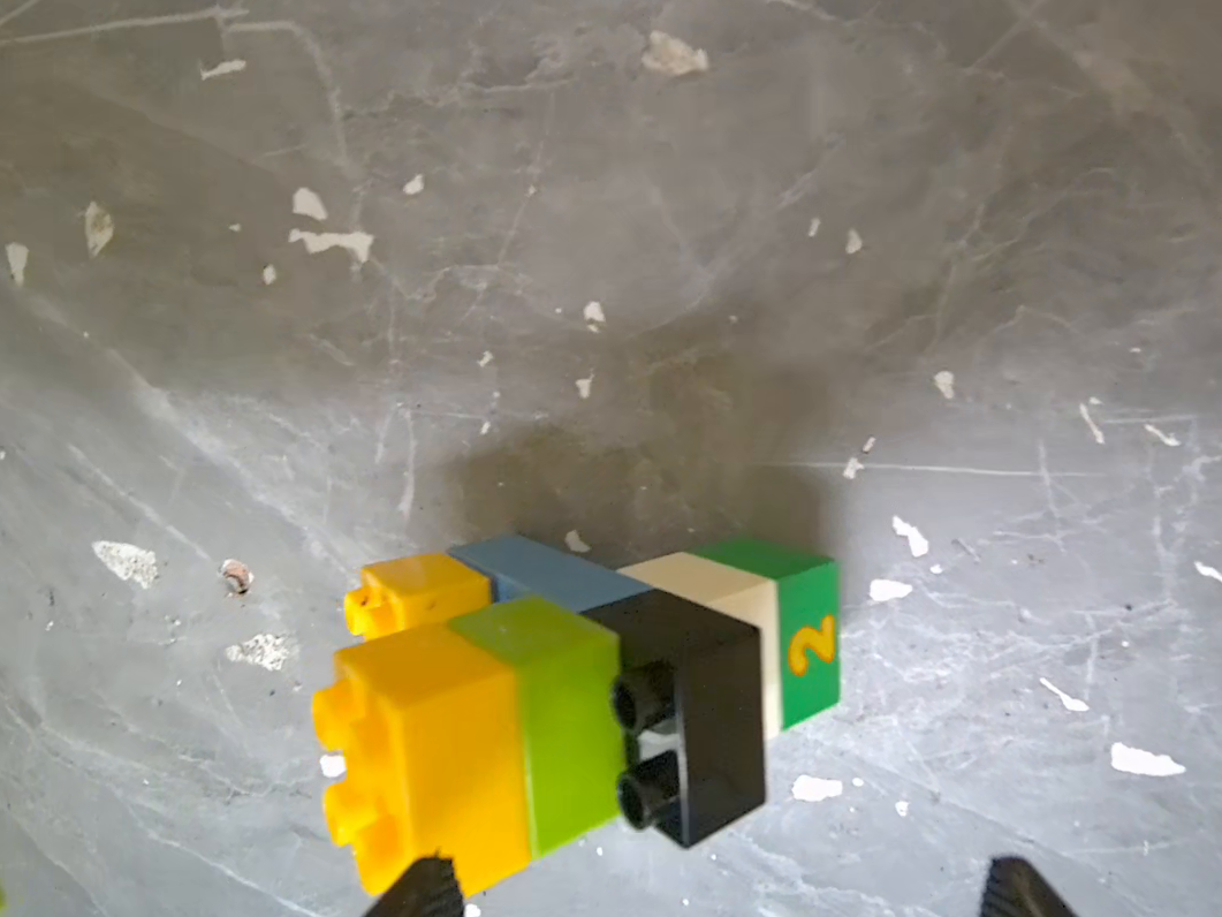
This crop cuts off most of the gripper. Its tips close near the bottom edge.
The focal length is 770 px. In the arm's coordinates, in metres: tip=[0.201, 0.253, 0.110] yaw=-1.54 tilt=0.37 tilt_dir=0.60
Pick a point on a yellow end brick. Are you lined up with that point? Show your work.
Yellow end brick: pixel (415, 590)
Where the gripper would land: (762, 722)
Gap right in the picture ≈ -0.077 m
Gap up in the picture ≈ 0.013 m
Picture right, in the arm's axes = (cos(yaw), sin(yaw)) = (cos(-1.54), sin(-1.54)) = (0.031, -1.000)
Picture up, in the arm's axes = (-sin(yaw), cos(yaw)) = (1.000, 0.031)
Move = gap right · picture right + gap up · picture up = -0.077 · (0.031, -1.000) + 0.013 · (1.000, 0.031) = (0.011, 0.077) m
Target = tip + move = (0.201, 0.253) + (0.011, 0.077) = (0.212, 0.330) m
Length of the move = √(0.011² + 0.077²) = 0.078 m
Lined up (within 0.02 m)? 0.078 ≥ 0.02, so no
